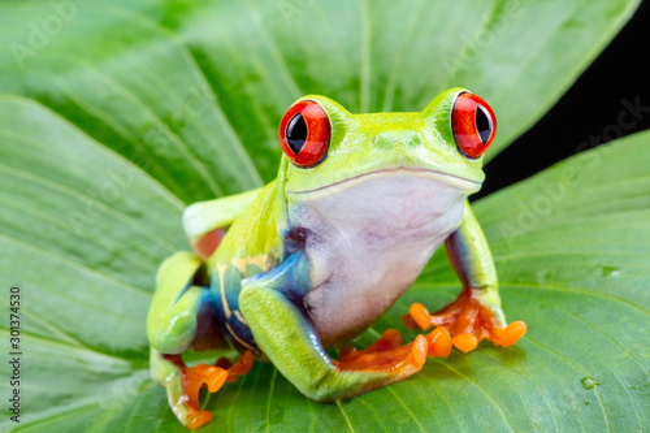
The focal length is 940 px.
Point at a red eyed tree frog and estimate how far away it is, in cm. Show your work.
Position in the image: (334, 255)
Endpoints: (152, 375), (495, 130)
Size in the image = sqrt((495 - 152)^2 + (375 - 130)^2) = 422 px
True size: about 4.5 cm
Distance from the camera = focal length * true size / size in the image = 940 * 4.5 / 422 = 10.0 cm
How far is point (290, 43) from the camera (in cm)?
14.1
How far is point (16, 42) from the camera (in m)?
0.139
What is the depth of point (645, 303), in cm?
10.1
